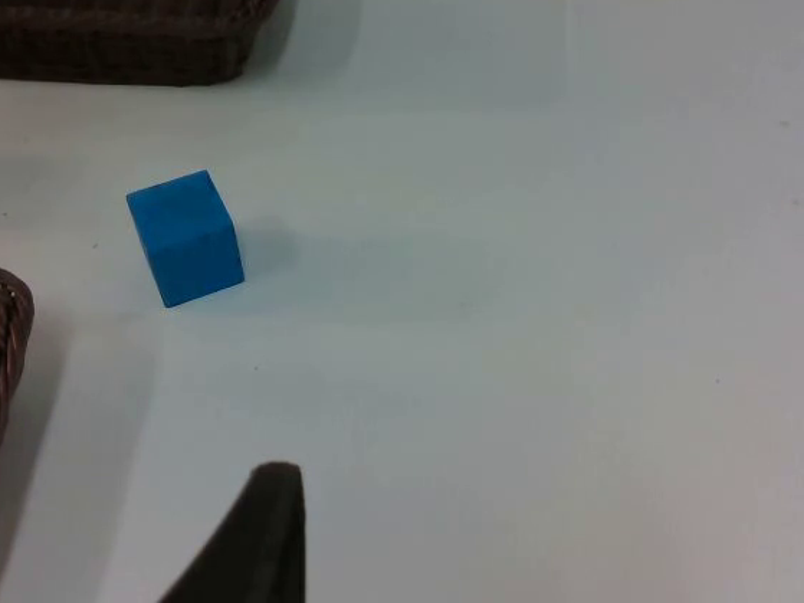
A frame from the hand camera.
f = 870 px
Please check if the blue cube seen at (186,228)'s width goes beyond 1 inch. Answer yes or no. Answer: Yes.
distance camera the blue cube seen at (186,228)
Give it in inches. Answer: Approximately 18.8 inches.
